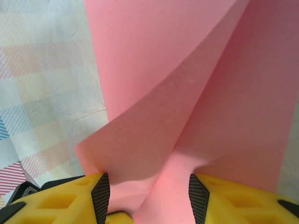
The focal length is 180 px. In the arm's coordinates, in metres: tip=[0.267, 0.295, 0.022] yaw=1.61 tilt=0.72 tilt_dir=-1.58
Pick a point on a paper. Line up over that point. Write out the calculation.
Paper: pixel (187, 70)
Where the gripper would land: (159, 174)
Gap right in the picture ~ 0.009 m
Gap up in the picture ~ 0.056 m
Picture right, in the arm's axes = (cos(yaw), sin(yaw)) = (cos(1.61), sin(1.61)) = (-0.039, 0.999)
Picture up, in the arm's axes = (-sin(yaw), cos(yaw)) = (-0.999, -0.039)
Move = gap right * picture right + gap up * picture up = 0.009 * (-0.039, 0.999) + 0.056 * (-0.999, -0.039) = (-0.056, 0.007) m
Goal = tip + move = (0.267, 0.295) + (-0.056, 0.007) = (0.211, 0.302) m
Length of the move = sqrt((-0.056)**2 + 0.007**2) = 0.056 m
Lined up to begin with (within 0.02 m)? 0.056 >= 0.02, so no
